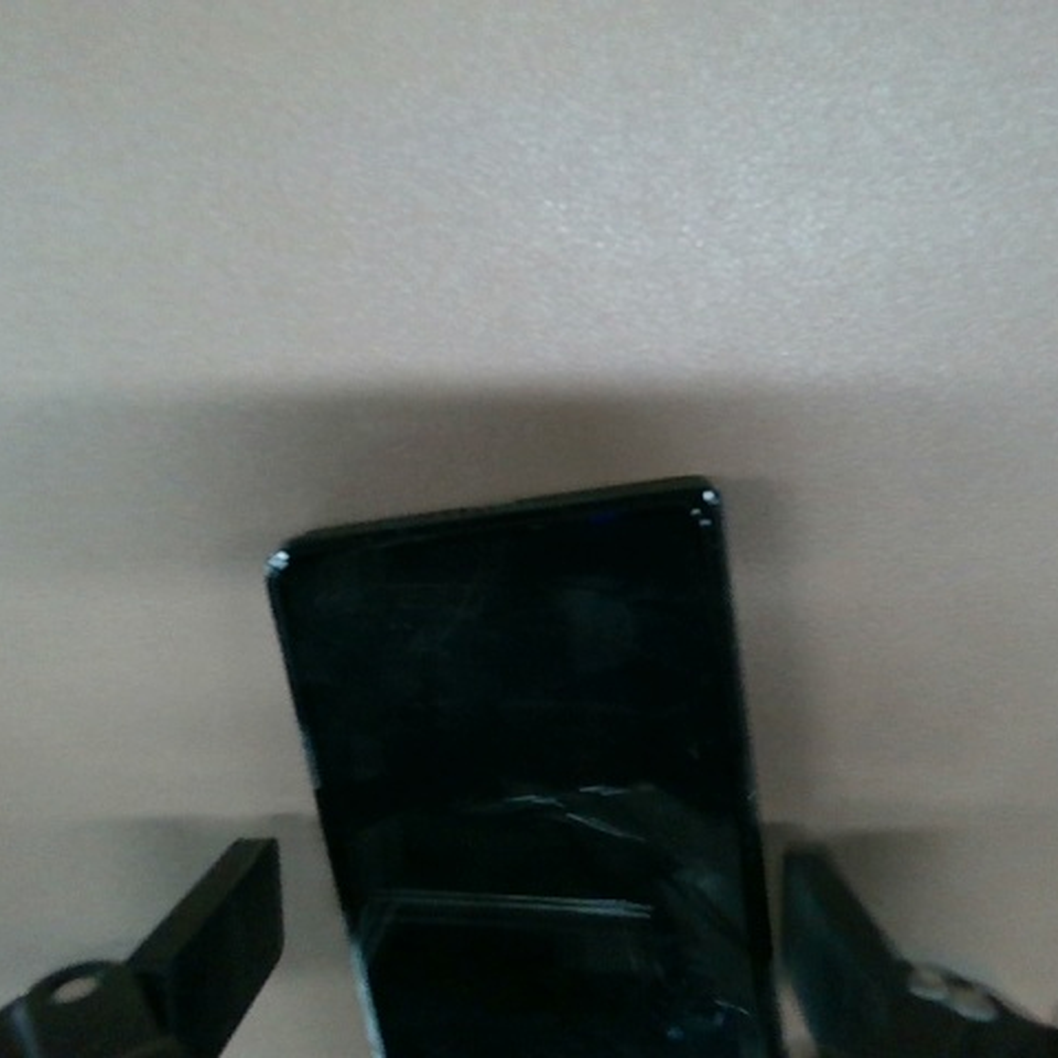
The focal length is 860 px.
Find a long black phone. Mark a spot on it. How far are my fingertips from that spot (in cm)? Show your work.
Where the fingertips would meet: pixel (532, 861), depth ≈ 16.4 cm
Long black phone: pixel (525, 752), depth ≈ 13.3 cm
Forward = object depth - fingertip depth = 13.3 - 16.4 = -3.1 cm
Right of the fingertips ≈ 0.1 cm
Down from the fingertips ≈ -2.9 cm
Total distance = √(forward² + right² + down²) = √((-3.1)² + 0.1² + (-2.9)²) = 4.2 cm
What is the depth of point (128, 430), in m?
0.14
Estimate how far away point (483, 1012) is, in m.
0.14
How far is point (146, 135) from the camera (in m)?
0.13
